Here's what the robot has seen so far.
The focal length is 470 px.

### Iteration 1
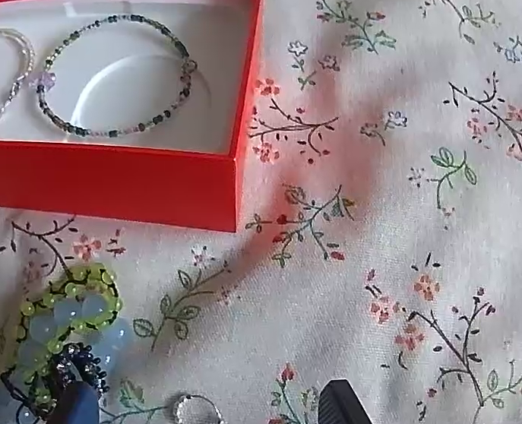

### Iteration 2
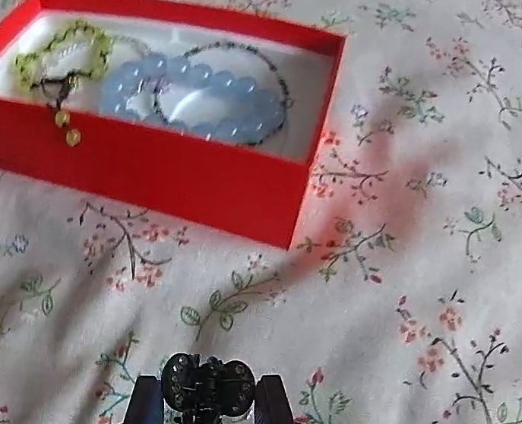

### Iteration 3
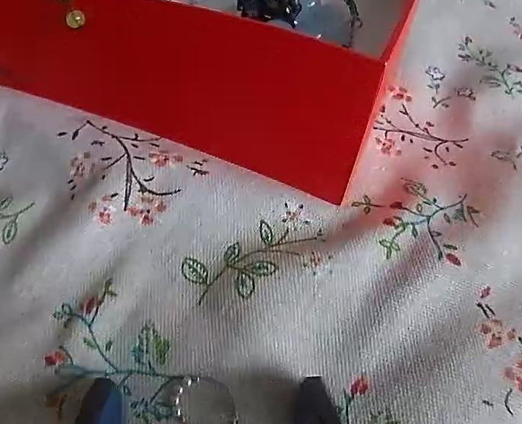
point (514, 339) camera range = 0.122 metres
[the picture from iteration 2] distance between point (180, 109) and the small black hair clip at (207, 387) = 0.128 metres
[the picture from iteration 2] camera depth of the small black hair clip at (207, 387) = 0.126 metres
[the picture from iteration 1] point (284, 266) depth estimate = 0.176 metres
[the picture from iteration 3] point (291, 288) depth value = 0.132 metres
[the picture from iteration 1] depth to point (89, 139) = 0.165 metres
